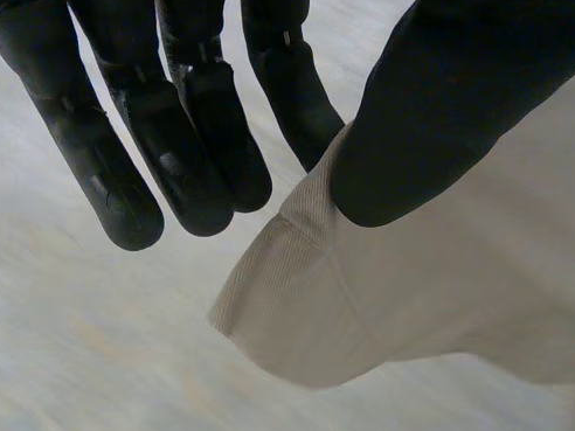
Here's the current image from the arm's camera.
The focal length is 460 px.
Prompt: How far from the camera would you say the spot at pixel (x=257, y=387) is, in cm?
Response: Somewhere near 57.0 centimetres.

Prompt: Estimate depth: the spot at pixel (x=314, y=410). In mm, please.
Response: 559 millimetres or so.

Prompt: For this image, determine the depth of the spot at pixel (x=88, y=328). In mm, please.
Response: Maybe 605 millimetres.

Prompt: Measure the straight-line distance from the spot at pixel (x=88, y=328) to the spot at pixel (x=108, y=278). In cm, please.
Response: They're about 7.3 centimetres apart.

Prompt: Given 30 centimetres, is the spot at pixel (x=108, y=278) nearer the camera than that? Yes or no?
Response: no

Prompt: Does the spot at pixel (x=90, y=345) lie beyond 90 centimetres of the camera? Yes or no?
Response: no

